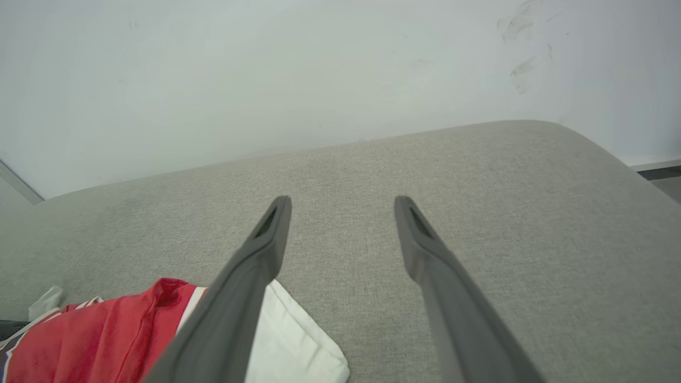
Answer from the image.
**How far is pixel x=198, y=38 from me, looking through this camera in cm? Leave out the unit.**
51

**Range to pixel x=398, y=108 in cm? Leave out the unit.**
58

**How far from the camera would you say pixel x=146, y=78 is in cm? Leave out the unit.**
56

**Find the difference in distance from the camera, pixel x=359, y=46 versus pixel x=481, y=236. I need it in cm. Leave out the unit.**
26

**Distance of pixel x=80, y=61 from the lens in cm? Leave out the unit.**
54

**What's the z-distance of pixel x=312, y=141 from the camera in cm? Leave out the unit.**
63

